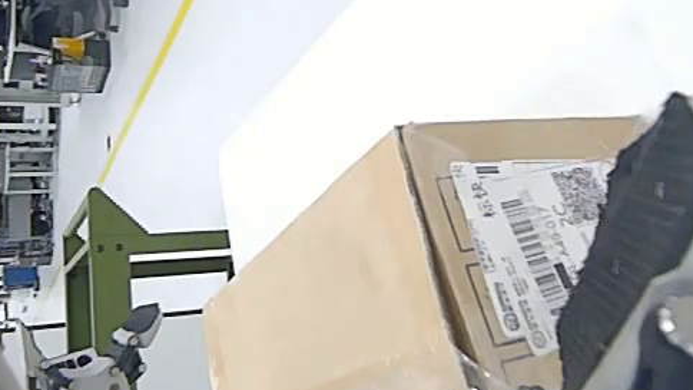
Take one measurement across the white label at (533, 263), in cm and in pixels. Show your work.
Physical size ≈ 8.8 cm
Edge pixels: (531, 161), (535, 351)
Size in the image = √((535 - 531)² + (351 - 161)²) = 190 px
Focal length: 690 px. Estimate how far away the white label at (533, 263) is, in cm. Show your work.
Distance = focal length × physical size / size in the image = 690 × 8.8 / 190 = 32.0 cm
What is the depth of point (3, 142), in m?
5.71
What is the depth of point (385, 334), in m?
0.31
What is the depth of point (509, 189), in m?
0.32
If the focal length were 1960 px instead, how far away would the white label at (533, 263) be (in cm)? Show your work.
Distance = focal length × physical size / size in the image = 1960 × 8.8 / 190 = 90.8 cm
